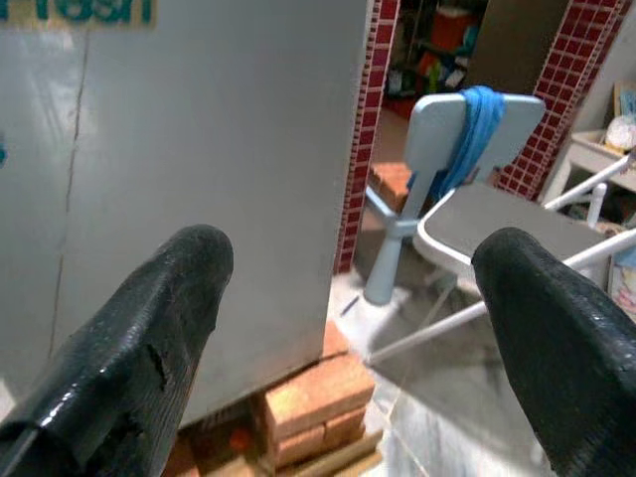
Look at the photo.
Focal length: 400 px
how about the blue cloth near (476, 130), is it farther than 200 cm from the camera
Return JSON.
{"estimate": false}

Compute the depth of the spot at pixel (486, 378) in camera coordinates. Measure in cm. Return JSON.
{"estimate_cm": 99.4}

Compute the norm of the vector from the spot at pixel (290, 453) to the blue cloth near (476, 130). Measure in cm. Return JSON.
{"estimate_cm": 76.0}

